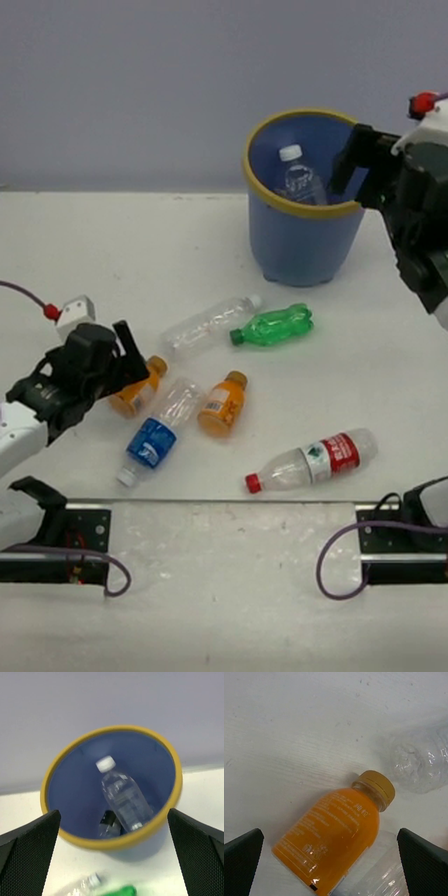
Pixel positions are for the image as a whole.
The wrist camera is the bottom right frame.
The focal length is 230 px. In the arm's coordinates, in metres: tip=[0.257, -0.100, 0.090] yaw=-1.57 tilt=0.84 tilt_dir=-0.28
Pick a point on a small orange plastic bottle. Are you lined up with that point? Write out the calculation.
Small orange plastic bottle: pixel (342, 814)
Spot straight below the gripper: (319, 838)
Error right in the picture ≈ 0.020 m
Error up in the picture ≈ 0.017 m
Picture right, in the arm's axes = (cos(yaw), sin(yaw)) = (cos(-1.57), sin(-1.57)) = (0.001, -1.000)
Picture up, in the arm's axes = (-sin(yaw), cos(yaw)) = (1.000, 0.001)
Move = error right × picture right + error up × picture up = 0.020 × (0.001, -1.000) + 0.017 × (1.000, 0.001) = (0.017, -0.020) m
New position = tip + move = (0.257, -0.100) + (0.017, -0.020) = (0.274, -0.120) m
Distance to move = √(0.017² + (-0.020)²) = 0.026 m
Lined up (within 0.02 m)? 0.026 ≥ 0.02, so no
